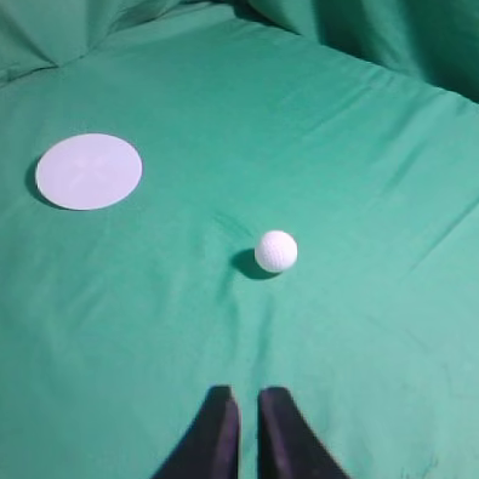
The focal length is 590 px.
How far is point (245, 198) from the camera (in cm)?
64.8
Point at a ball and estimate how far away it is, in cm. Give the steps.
Position in the image: (278, 251)
Opposite edges: (254, 252), (297, 252)
Apparent size = 297 - 254 = 43 px
Real size: about 4.1 cm
Depth = focal length * real size / apparent size = 590 * 4.1 / 43 = 56.3 cm
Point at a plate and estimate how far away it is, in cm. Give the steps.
Position in the image: (89, 170)
Opposite edges: (34, 172), (141, 172)
Apparent size = 141 - 34 = 107 px
Real size: about 12.3 cm
Depth = focal length * real size / apparent size = 590 * 12.3 / 107 = 67.8 cm
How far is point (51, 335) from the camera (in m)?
0.532
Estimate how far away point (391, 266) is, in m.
0.567
